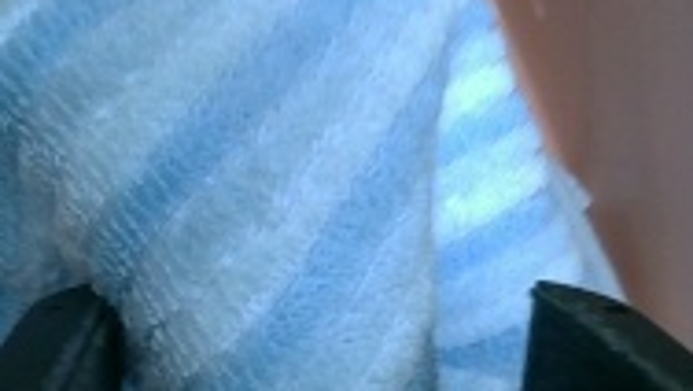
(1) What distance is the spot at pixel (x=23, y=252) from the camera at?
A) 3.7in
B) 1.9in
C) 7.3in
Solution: A) 3.7in
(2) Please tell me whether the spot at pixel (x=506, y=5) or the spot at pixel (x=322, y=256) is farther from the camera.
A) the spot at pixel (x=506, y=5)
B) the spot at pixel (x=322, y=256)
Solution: A) the spot at pixel (x=506, y=5)
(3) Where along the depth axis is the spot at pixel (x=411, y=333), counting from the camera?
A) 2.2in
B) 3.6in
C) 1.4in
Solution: B) 3.6in
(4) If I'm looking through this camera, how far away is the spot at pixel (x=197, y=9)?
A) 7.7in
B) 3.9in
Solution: B) 3.9in
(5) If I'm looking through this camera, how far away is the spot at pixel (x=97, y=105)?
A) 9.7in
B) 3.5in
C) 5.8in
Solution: B) 3.5in
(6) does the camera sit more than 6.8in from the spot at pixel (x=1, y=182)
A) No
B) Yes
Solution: A) No
